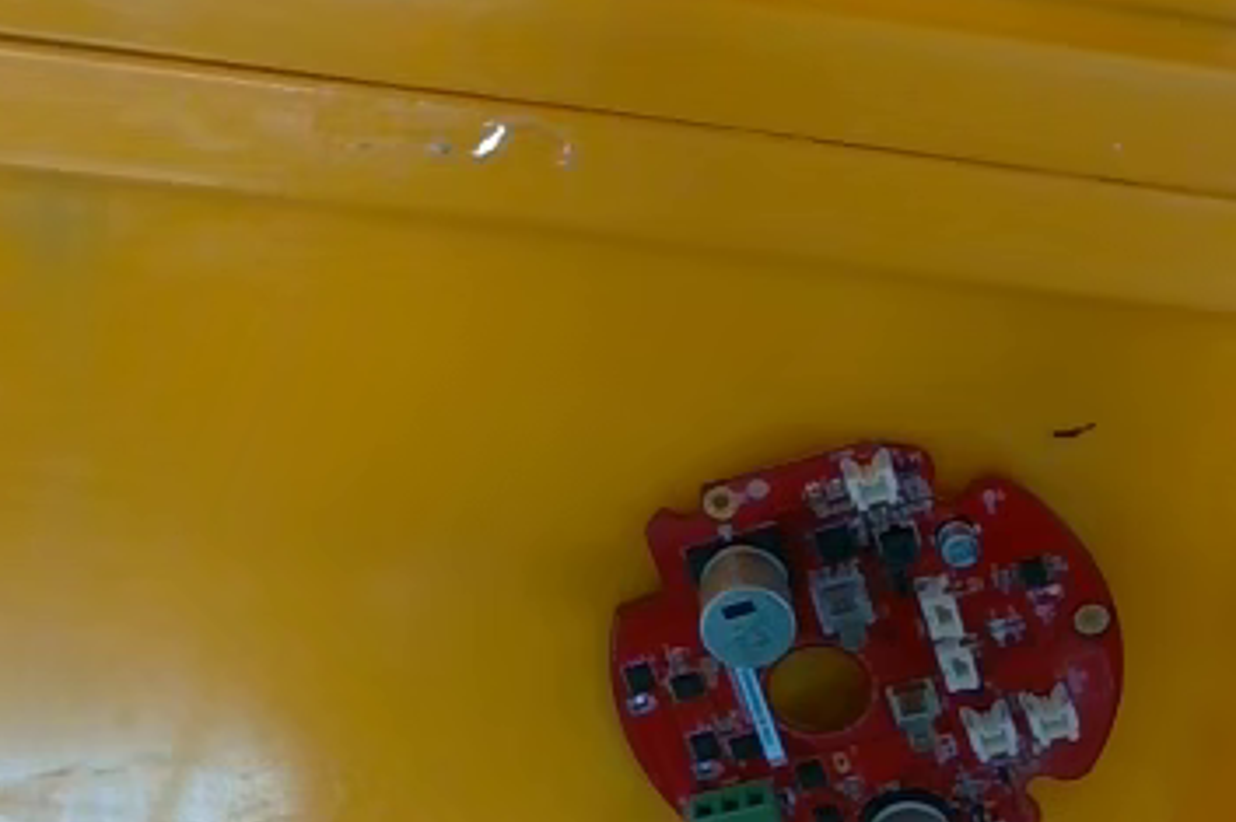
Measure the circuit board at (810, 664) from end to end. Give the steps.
Actual size ≈ 9.1 cm
Endpoints: (613, 675), (1120, 647)
Apparent size = √((1120 − 613)² + (675 − 647)²) = 508 px
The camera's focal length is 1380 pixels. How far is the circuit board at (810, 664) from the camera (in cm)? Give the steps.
Depth = focal length × actual size ÷ apparent size = 1380 × 9.1 ÷ 508 = 24.7 cm
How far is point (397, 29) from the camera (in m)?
0.161
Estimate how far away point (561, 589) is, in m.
0.255
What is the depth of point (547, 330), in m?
0.241
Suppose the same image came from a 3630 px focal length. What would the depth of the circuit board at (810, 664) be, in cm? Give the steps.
Depth = focal length × actual size ÷ apparent size = 3630 × 9.1 ÷ 508 = 65.0 cm
